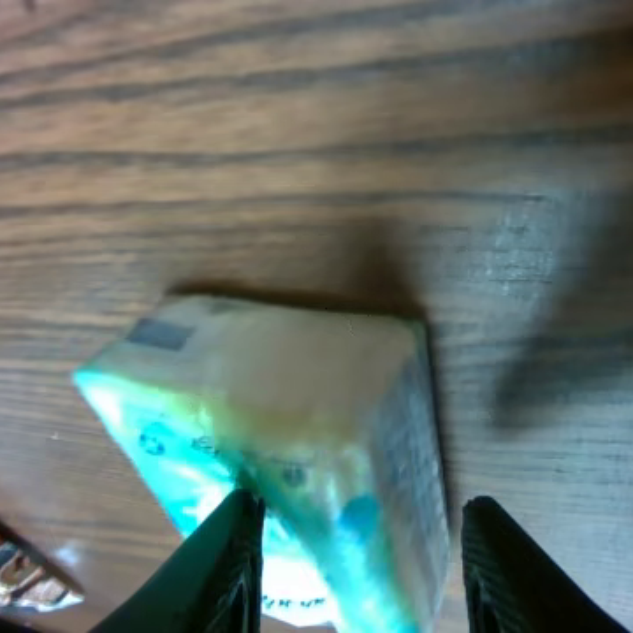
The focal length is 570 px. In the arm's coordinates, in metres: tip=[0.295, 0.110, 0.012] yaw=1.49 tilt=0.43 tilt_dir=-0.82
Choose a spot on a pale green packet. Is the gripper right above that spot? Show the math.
Pale green packet: at (268, 394)
Going straight down, the gripper lands at: (377, 523)
Error right in the image ≈ -0.016 m
Error up in the image ≈ 0.027 m
Image right, in the arm's axes = (cos(yaw), sin(yaw)) = (cos(1.49), sin(1.49)) = (0.081, 0.997)
Image up, in the arm's axes = (-sin(yaw), cos(yaw)) = (-0.997, 0.081)
Move = error right · image right + error up · image up = -0.016 · (0.081, 0.997) + 0.027 · (-0.997, 0.081) = (-0.028, -0.014) m
Target = tip + move = (0.295, 0.110) + (-0.028, -0.014) = (0.267, 0.096) m
Distance to move = √((-0.028)² + (-0.014)²) = 0.031 m
Lined up (within 0.02 m)? 0.031 ≥ 0.02, so no
